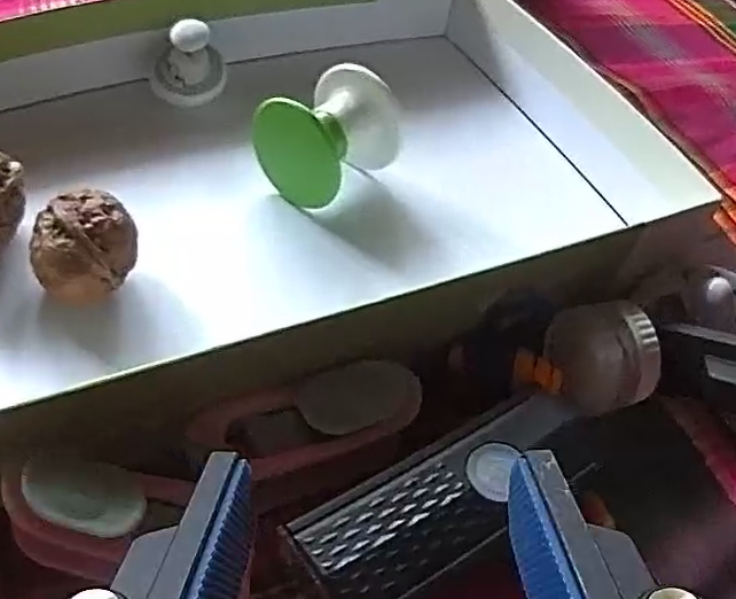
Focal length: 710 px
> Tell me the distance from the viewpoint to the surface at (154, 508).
about 12.5 centimeters
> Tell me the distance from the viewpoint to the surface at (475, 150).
about 23.4 centimeters
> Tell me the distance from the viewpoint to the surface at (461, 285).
about 14.7 centimeters
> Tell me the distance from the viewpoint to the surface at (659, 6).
about 36.7 centimeters
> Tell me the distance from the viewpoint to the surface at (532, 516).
about 10.1 centimeters
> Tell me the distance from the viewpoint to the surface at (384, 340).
about 14.8 centimeters
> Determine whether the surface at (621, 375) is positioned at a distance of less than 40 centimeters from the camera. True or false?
true
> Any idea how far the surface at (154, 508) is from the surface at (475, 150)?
about 16.0 centimeters
